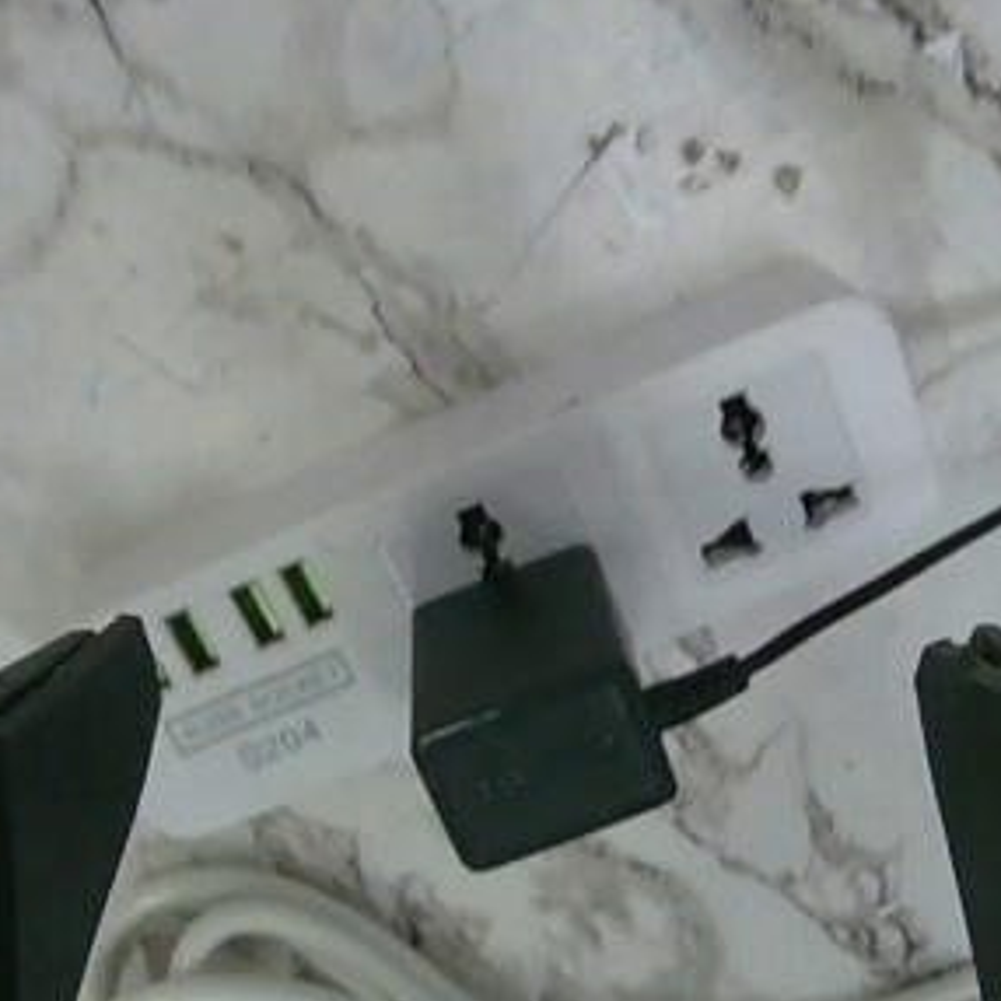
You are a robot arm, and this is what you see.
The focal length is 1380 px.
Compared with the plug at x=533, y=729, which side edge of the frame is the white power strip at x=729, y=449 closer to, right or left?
Right
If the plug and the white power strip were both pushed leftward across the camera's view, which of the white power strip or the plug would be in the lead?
The plug
